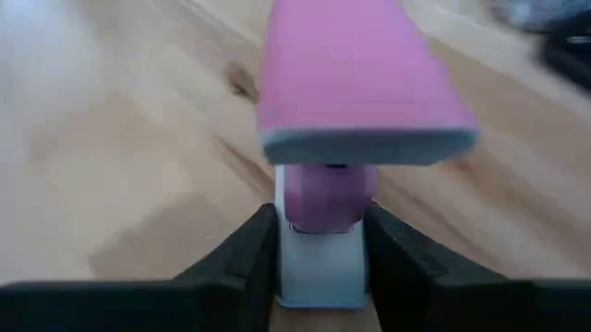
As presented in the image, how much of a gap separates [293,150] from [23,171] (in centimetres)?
12.7

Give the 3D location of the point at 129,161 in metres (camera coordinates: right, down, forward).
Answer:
(-0.070, -0.002, 0.126)

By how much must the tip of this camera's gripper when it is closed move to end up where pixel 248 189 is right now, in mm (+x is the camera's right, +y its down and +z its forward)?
(-29, -9, 13)

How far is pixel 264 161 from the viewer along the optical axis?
5.18 inches

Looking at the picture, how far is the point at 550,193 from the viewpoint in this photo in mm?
132

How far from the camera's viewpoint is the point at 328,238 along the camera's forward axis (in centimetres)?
9.3

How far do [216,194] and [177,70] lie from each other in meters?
0.084

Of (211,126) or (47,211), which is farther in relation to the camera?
(211,126)

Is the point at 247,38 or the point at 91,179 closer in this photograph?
the point at 91,179

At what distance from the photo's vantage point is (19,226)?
0.350ft

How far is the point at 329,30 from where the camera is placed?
73mm

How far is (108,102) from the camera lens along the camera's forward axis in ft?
0.478

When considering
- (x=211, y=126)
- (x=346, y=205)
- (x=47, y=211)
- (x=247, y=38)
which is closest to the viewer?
(x=346, y=205)

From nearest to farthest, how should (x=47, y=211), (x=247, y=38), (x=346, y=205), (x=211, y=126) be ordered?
(x=346, y=205), (x=47, y=211), (x=211, y=126), (x=247, y=38)

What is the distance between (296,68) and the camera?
0.208 feet

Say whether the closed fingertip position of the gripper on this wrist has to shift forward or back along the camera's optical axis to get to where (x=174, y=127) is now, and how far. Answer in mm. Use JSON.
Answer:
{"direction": "forward", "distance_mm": 31}

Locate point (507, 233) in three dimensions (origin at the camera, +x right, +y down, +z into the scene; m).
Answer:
(0.085, 0.027, 0.119)

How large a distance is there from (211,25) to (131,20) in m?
0.051

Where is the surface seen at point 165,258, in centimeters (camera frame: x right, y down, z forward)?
(-4.5, 3.2, 10.4)

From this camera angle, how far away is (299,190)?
7.7cm

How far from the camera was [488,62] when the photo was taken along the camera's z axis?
0.192 m

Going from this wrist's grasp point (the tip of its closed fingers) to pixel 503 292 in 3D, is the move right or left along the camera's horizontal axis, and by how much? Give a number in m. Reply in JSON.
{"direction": "right", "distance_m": 0.018}

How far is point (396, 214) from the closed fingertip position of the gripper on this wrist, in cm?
3.3

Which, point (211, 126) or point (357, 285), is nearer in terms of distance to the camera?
point (357, 285)

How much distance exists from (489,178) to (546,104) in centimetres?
7.7

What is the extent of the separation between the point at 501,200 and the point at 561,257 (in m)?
0.028

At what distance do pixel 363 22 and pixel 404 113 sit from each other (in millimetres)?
35
